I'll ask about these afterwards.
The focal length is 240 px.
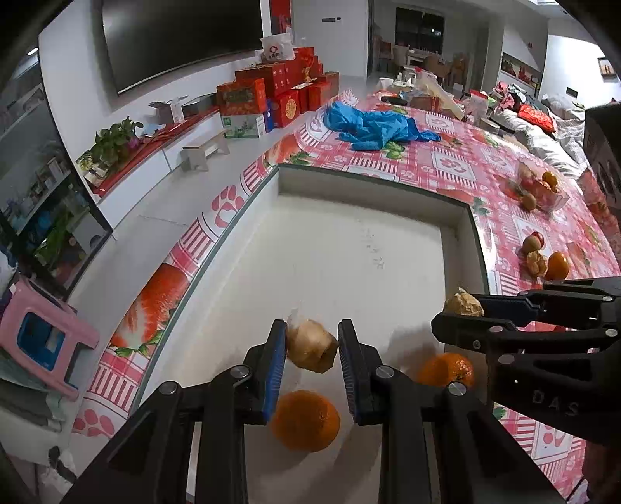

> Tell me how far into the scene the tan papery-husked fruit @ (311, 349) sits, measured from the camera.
0.109 meters
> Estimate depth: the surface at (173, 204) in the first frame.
1.172 meters
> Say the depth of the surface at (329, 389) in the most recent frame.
0.140 meters
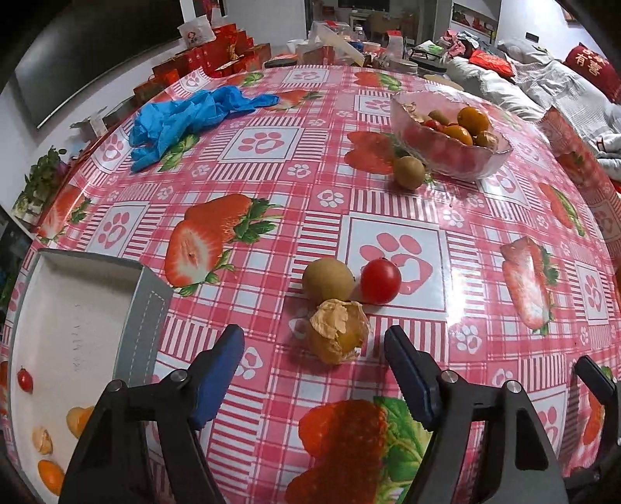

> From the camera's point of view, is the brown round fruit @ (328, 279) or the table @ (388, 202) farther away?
The table
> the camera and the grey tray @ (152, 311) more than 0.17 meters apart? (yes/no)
No
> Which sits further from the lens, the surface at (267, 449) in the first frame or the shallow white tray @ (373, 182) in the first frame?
The shallow white tray @ (373, 182) in the first frame
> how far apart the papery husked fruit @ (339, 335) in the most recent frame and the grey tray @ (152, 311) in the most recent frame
0.106 meters
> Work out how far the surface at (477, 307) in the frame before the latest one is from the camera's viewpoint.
0.120 meters
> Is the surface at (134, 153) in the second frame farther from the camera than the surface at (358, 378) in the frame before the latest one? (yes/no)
Yes
